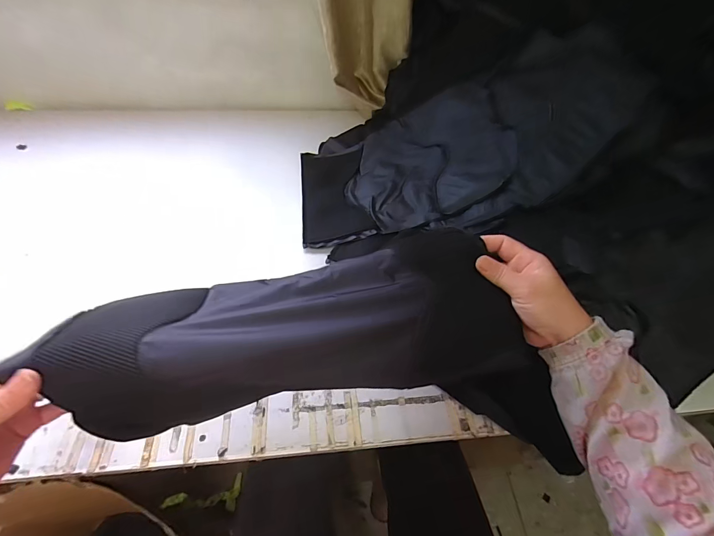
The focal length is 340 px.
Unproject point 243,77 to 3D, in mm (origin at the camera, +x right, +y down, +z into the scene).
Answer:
(-293, -493, 891)

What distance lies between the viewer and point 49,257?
2.126ft

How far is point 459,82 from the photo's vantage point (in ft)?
2.298

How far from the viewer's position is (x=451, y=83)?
70.9 centimetres

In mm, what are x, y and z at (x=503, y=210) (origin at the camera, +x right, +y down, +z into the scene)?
(254, -99, 593)

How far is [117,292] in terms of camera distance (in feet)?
2.101

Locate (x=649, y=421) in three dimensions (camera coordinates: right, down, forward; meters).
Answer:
(0.245, 0.129, 0.287)

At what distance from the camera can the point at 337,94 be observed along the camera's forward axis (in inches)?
34.90

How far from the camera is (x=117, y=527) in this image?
88.3 cm

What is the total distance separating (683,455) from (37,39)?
4.427 ft

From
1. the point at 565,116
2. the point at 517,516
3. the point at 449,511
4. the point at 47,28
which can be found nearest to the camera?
the point at 449,511

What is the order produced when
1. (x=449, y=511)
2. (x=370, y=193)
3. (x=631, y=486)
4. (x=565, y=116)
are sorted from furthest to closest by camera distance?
(x=370, y=193)
(x=565, y=116)
(x=449, y=511)
(x=631, y=486)

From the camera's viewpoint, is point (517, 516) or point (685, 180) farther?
point (517, 516)

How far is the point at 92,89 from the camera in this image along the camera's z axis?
895mm

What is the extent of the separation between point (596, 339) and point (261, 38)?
917mm

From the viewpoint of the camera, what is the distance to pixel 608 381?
0.297 metres

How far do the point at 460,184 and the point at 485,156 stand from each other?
0.064 meters

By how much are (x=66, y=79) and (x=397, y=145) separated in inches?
34.11

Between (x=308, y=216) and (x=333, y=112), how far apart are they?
37.6cm

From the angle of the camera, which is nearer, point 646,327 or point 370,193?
point 646,327

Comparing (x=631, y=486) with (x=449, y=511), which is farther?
(x=449, y=511)

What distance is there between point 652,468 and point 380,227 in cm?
49.0

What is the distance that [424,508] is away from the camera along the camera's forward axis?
491 mm
